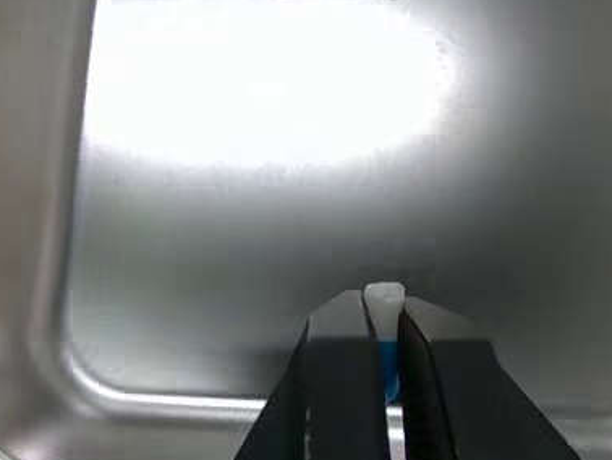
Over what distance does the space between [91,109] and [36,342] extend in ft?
0.208

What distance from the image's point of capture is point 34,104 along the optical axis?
166mm

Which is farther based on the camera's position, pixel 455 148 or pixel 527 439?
pixel 455 148

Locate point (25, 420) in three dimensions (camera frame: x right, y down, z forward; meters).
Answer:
(-0.064, 0.044, 0.145)

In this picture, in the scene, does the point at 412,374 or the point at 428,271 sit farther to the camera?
the point at 428,271

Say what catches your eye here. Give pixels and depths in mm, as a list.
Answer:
- blue-white capsule [382,300]: 98 mm

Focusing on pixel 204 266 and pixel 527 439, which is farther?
pixel 204 266

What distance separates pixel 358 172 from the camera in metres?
0.167

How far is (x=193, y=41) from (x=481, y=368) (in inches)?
5.30

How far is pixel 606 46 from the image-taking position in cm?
17.1

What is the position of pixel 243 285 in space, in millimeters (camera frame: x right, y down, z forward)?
(-16, 15, 163)

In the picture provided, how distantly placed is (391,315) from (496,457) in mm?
38

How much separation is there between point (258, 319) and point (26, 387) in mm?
57

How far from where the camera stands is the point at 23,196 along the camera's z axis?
16.1 centimetres

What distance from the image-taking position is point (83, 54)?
17.7cm

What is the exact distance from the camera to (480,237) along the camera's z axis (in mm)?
161

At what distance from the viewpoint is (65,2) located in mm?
176

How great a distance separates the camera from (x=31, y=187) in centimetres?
16.3
